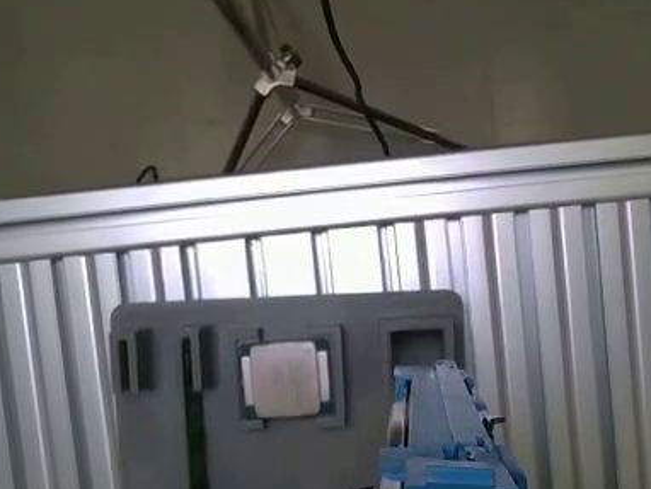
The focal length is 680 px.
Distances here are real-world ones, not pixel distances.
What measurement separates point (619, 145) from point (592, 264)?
71 millimetres

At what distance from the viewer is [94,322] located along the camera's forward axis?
40.9 cm

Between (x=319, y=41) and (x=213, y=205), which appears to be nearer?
(x=213, y=205)

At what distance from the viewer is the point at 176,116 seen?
1258 mm

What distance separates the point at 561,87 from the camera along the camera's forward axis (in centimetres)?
118.3

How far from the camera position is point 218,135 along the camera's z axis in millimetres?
1246

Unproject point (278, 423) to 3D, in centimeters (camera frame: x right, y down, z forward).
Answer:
(-2.7, 10.4, 38.6)

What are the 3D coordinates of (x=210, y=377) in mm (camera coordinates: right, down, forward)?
(-66, 77, 389)

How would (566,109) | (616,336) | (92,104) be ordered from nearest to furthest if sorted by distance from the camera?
(616,336), (566,109), (92,104)

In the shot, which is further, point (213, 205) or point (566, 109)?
point (566, 109)

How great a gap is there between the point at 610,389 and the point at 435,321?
11.6cm

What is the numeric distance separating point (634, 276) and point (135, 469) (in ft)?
1.03

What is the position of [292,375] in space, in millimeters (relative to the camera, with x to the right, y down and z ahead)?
(-18, 74, 377)

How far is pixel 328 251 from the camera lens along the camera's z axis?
0.40 meters

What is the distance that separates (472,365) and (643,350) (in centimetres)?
10.2

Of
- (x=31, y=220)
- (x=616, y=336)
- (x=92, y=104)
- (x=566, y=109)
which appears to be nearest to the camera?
(x=616, y=336)

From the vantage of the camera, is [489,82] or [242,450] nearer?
[242,450]

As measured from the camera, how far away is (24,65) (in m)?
1.30

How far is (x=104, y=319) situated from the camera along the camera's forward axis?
40.8 centimetres

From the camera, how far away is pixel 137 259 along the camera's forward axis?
16.11 inches

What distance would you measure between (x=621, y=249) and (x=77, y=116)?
43.61 inches

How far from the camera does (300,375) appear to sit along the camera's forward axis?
1.234 feet

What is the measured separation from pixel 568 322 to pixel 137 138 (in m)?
1.02
